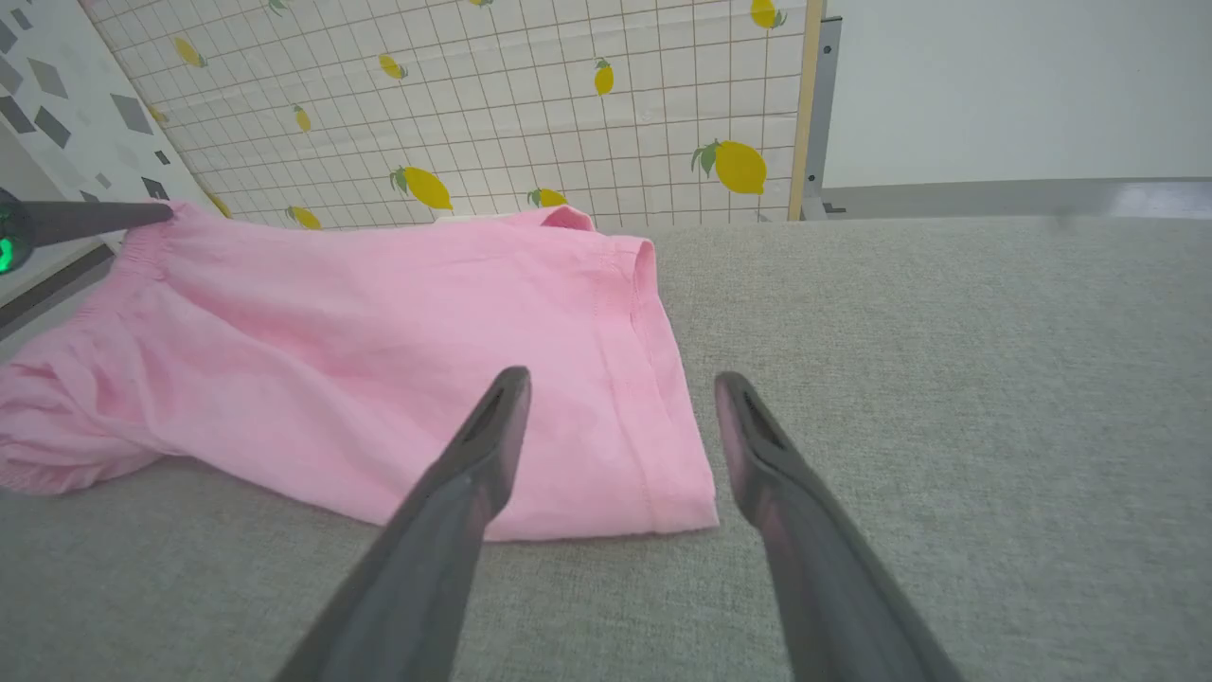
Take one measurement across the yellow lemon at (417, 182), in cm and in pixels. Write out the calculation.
Physical size ≈ 12.0 cm
Edge pixels: (395, 170), (450, 201)
Apparent size = √((450 − 395)² + (201 − 170)²) = 63 px
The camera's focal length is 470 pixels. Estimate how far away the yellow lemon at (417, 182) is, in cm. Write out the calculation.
Depth = focal length × physical size ÷ apparent size = 470 × 12.0 ÷ 63 = 89.5 cm
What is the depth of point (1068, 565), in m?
0.125
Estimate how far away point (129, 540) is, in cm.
18.3
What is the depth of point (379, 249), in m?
0.240
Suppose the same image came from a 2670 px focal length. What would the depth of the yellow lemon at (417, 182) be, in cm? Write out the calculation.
Depth = focal length × physical size ÷ apparent size = 2670 × 12.0 ÷ 63 = 508.6 cm
